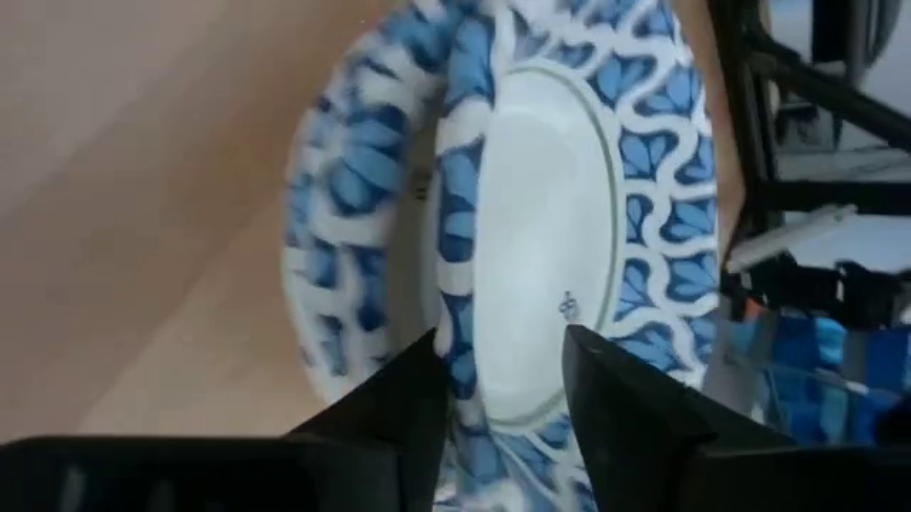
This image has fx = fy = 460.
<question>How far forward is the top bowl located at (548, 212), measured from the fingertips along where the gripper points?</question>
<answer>8.3 centimeters</answer>
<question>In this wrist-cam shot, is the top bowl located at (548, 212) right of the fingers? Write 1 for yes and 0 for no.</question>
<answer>1</answer>
